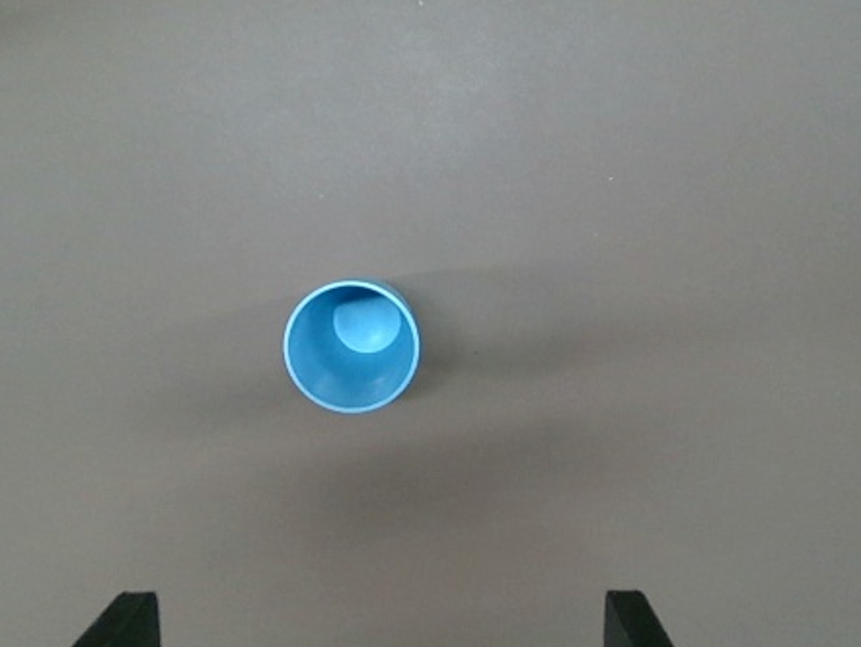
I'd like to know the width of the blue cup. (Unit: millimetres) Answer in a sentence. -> It's about 90 mm across.
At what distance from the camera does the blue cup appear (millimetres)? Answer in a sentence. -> The blue cup sits about 542 mm away.
